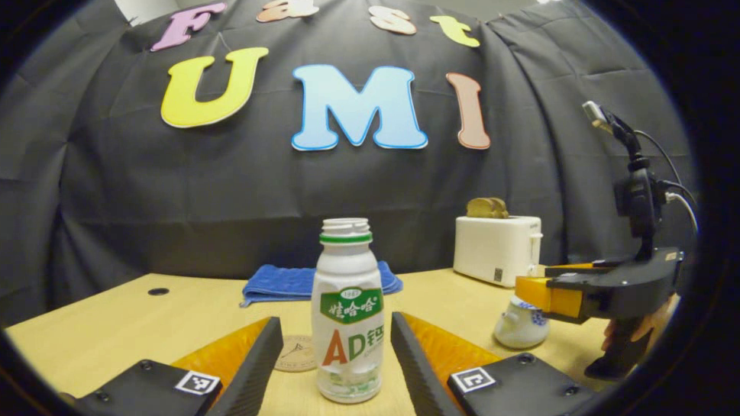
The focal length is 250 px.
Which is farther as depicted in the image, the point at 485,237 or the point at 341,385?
the point at 485,237

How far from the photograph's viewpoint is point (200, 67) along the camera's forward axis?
1.680ft

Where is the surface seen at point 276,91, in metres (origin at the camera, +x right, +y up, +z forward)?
(-0.247, 0.376, 0.579)

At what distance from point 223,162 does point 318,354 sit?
1.870 feet

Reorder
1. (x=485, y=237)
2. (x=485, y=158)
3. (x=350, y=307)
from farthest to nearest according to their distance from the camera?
(x=485, y=158) → (x=485, y=237) → (x=350, y=307)

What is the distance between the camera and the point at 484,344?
0.877ft

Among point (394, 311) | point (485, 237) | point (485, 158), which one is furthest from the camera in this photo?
point (485, 158)

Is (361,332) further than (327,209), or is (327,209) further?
(327,209)

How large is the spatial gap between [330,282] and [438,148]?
63.8cm

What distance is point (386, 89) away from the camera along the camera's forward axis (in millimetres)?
664

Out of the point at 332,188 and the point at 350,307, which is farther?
the point at 332,188

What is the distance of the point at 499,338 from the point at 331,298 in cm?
26.5

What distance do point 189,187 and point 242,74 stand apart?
41.2 centimetres

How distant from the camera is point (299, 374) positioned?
22.1 cm

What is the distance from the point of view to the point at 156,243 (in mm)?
485

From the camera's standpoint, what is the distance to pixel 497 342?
266 millimetres

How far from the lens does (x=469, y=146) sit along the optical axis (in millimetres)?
722

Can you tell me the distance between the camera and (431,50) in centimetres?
73.1

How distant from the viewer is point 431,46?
2.411 feet

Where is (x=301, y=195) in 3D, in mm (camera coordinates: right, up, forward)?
(-169, 35, 586)

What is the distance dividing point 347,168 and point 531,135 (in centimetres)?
81.9

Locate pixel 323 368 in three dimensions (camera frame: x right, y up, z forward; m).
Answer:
(-0.034, -0.159, 0.168)

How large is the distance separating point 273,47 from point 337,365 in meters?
0.891
